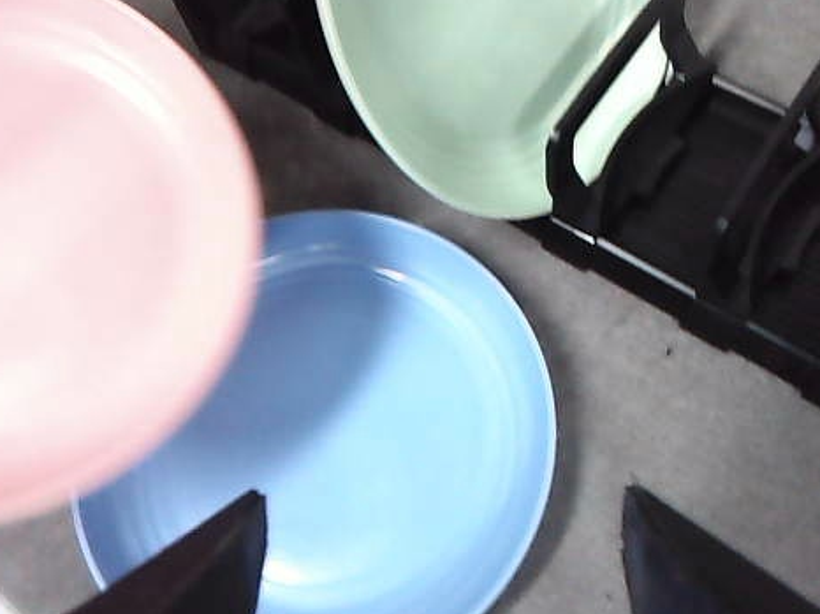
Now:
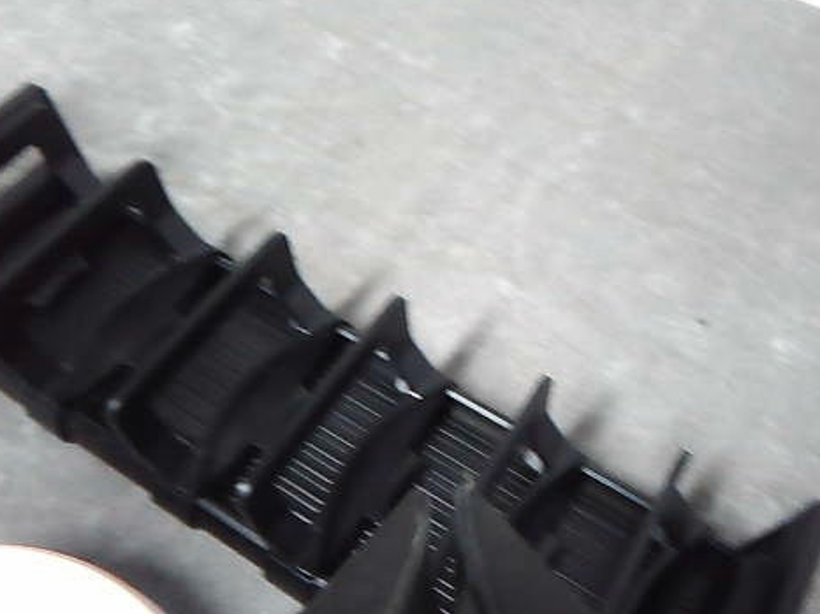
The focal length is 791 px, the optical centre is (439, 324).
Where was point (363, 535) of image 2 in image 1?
[634, 210]
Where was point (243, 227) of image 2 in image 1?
out of view
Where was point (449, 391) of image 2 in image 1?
[714, 78]
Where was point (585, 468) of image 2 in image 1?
out of view
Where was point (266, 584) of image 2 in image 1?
[542, 253]
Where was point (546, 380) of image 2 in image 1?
out of view
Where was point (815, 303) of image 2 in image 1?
out of view
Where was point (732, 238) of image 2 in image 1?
out of view
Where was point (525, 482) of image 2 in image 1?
[793, 160]
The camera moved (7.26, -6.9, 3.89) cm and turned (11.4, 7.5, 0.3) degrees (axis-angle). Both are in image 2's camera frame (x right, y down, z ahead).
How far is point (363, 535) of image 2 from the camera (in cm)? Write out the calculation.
Same point in image 1: (634, 210)
Lens distortion: small
With the camera's turn undone = (634, 210) rotated by (-11.4, -7.5, -0.3) degrees = (525, 368)
Shift in y = 368 - 535 = -167 px
Pixels from centre = 368 - 324 = 44 px
Depth = (focal length * move down - pixels from centre * move ahead) / shift = (791 * (-6.9) - 44 * 3.89) / (-167) = (-5457.9 - 171.16) / (-167) = -5629.06 / (-167) = 33.7 cm
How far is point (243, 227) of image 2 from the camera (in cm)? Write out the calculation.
Same point in image 1: out of view, so can't triangulate
Depth by eye: about 43.7 cm
